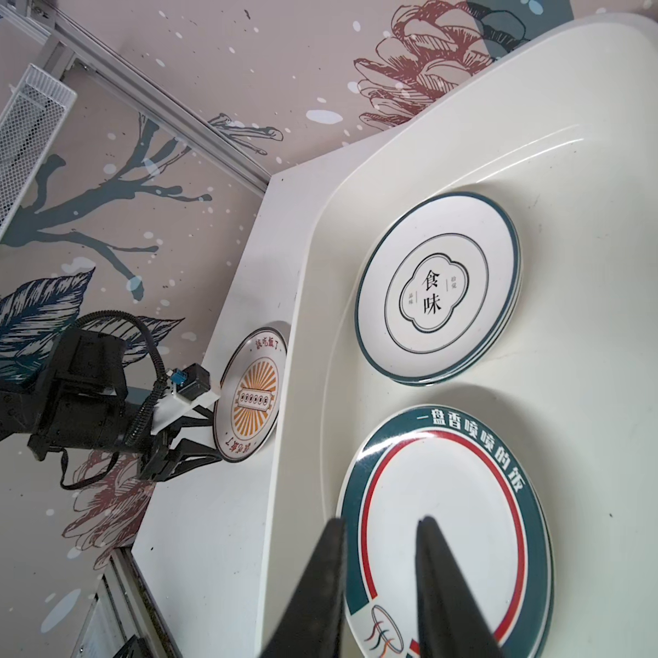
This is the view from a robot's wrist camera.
Seen from the wrist camera, the black-emblem plate @ column 437, row 291 is offset from the fingertips by 5.8 cm right.
From the fingertips, the distance to the bin @ column 653, row 285 comes to 25.6 cm.
The fingertips would draw even with the black-emblem plate @ column 437, row 291 after a forward move of 26.4 cm.
